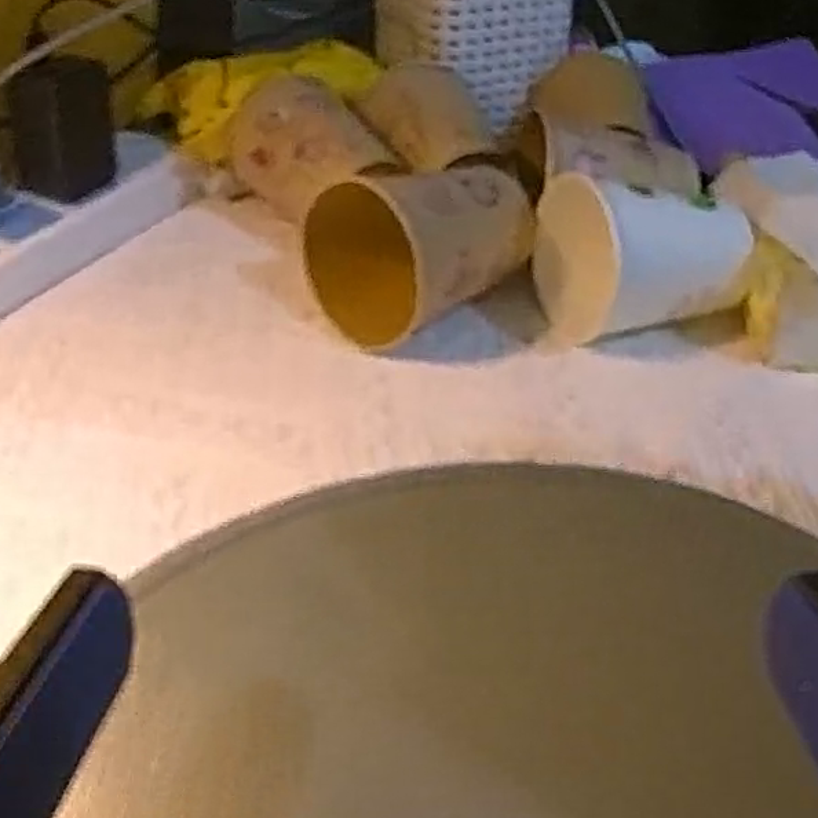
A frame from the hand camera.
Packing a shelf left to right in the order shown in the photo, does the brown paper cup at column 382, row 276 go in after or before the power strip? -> After
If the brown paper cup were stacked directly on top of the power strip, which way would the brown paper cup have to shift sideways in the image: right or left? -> Left
